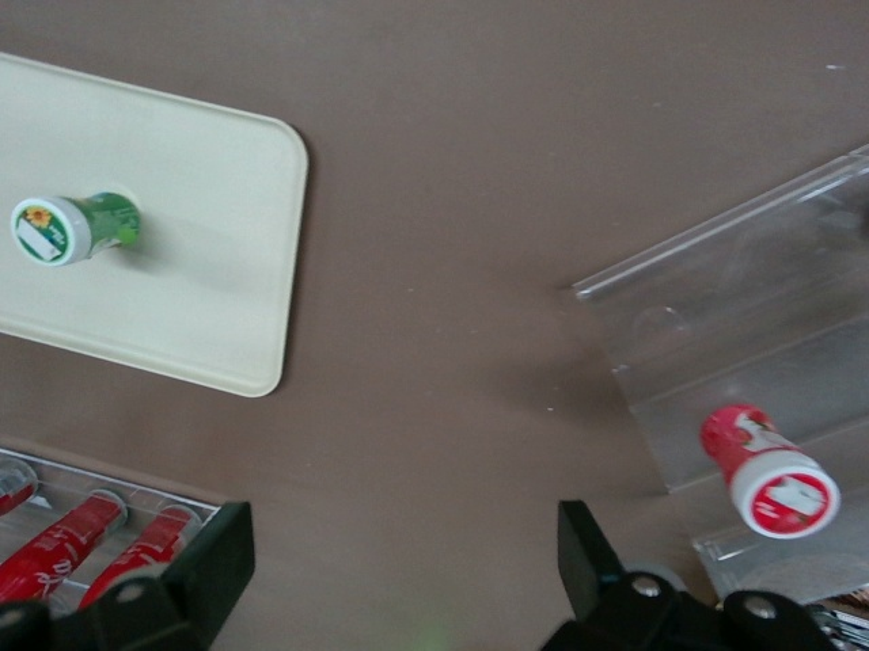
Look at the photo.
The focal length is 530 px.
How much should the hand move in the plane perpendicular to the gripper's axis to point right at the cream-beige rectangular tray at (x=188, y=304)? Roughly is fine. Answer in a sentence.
Relative to where the gripper currently aims, the cream-beige rectangular tray at (x=188, y=304) lies 0.24 m to the left and 0.03 m up.
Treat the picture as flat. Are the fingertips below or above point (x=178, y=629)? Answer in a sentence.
In the picture, the fingertips are above point (x=178, y=629).
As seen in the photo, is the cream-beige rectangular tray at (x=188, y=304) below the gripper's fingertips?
No.
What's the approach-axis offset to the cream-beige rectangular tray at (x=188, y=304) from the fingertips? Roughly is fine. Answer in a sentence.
Along where the gripper points, the separation between its tips and the cream-beige rectangular tray at (x=188, y=304) is 0.36 m.
